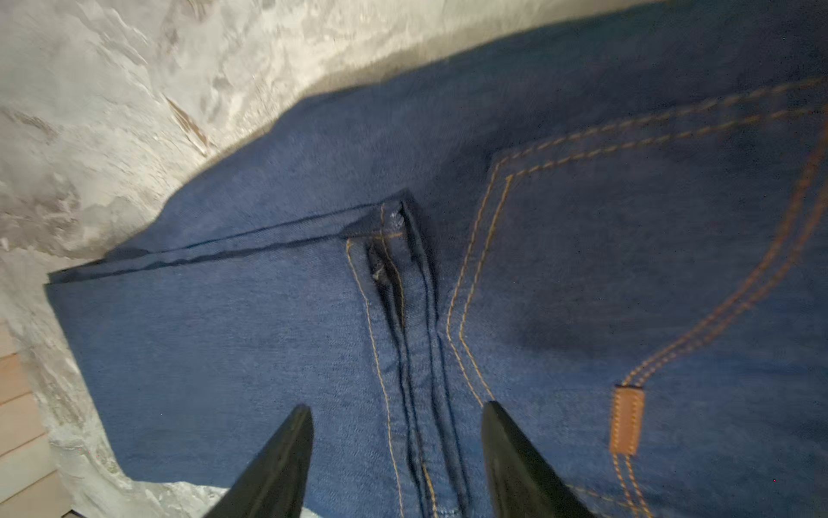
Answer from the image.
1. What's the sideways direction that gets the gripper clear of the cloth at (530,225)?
Left.
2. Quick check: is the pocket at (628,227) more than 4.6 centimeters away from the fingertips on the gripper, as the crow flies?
Yes.
